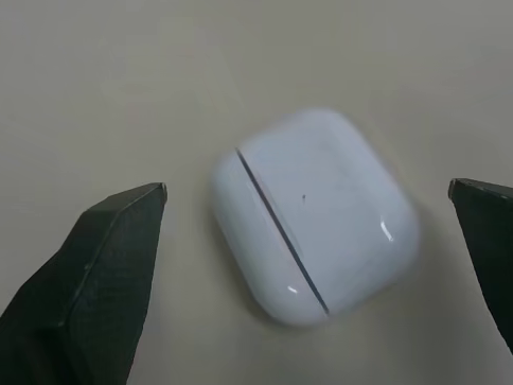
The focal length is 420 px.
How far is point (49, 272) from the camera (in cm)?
6.2
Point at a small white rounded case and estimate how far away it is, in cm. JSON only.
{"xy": [319, 225], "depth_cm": 9.6}
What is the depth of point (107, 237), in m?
0.068
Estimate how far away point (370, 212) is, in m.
0.097
